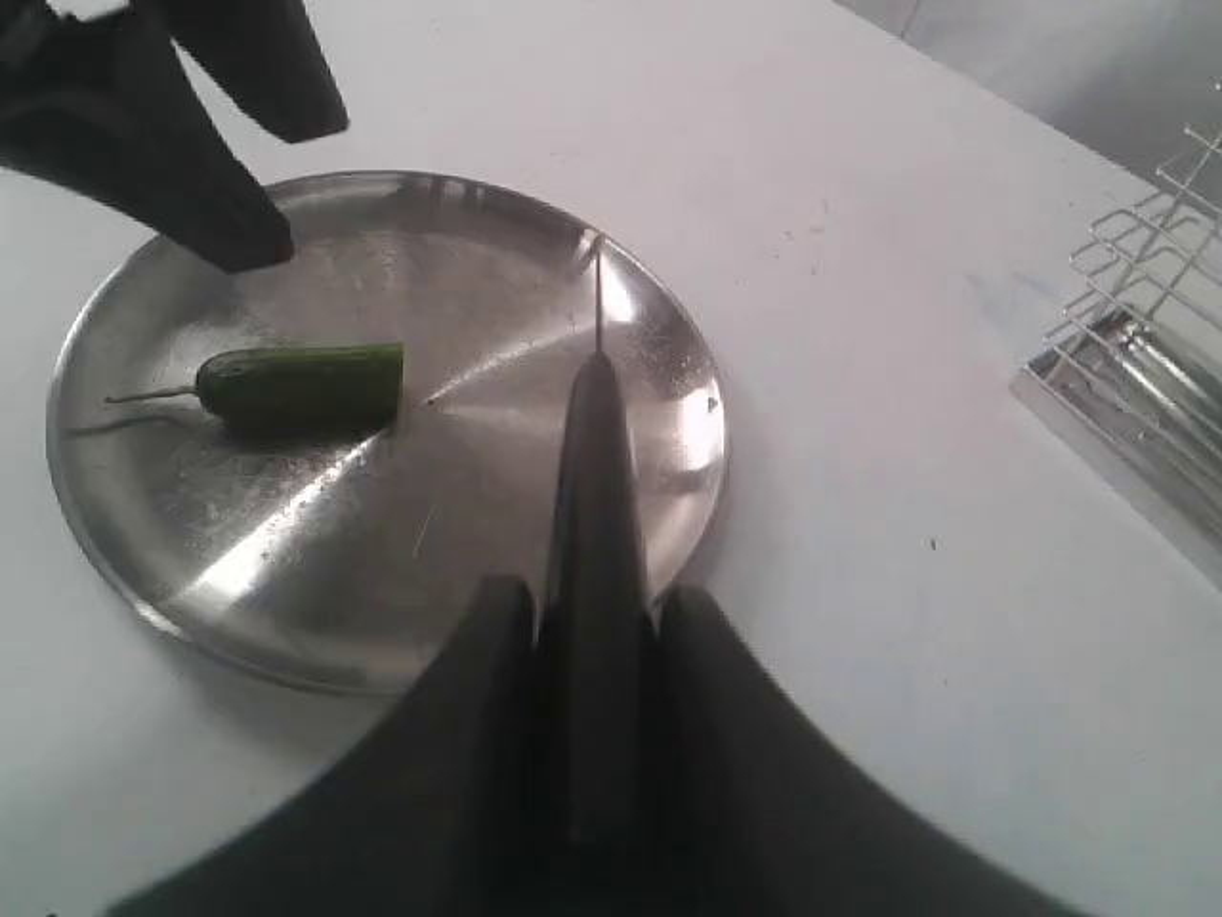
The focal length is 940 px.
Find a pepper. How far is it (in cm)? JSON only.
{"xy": [308, 383], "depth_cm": 38.6}
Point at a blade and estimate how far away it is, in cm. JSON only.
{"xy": [596, 308], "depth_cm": 46.2}
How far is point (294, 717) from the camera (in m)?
0.335
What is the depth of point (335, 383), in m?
0.389
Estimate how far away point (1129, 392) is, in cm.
49.6
